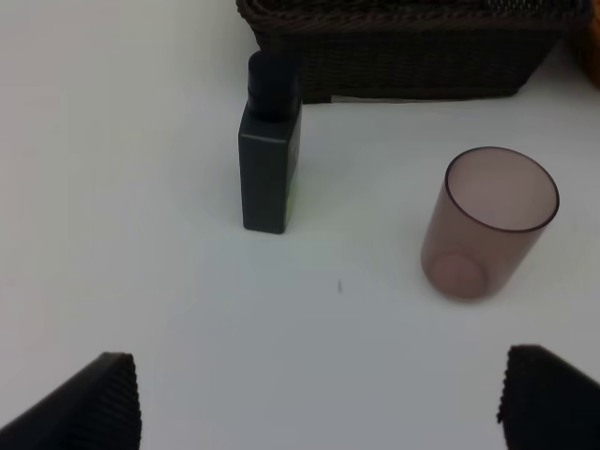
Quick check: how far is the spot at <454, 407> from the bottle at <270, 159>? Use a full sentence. From the spot at <454, 407> to the bottle at <270, 159> it is 0.198 meters.
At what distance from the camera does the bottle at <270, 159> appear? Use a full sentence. The camera's distance to the bottle at <270, 159> comes out to 0.377 meters.
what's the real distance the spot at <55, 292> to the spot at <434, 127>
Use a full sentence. The vector from the spot at <55, 292> to the spot at <434, 127> has a length of 0.352 meters.
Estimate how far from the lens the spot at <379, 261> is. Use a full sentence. From the viewpoint of this photo, the spot at <379, 261> is 0.435 meters away.
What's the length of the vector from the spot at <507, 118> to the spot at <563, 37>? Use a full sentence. The 3D distance between the spot at <507, 118> and the spot at <563, 37> comes to 0.088 meters.
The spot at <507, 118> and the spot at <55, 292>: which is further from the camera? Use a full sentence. Between the spot at <507, 118> and the spot at <55, 292>, the one lying at greater depth is the spot at <507, 118>.
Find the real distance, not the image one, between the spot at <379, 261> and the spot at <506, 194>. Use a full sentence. The segment joining the spot at <379, 261> and the spot at <506, 194> has a length of 0.104 meters.
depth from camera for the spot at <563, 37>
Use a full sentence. The estimated depth of the spot at <563, 37> from the camera is 0.480 meters.
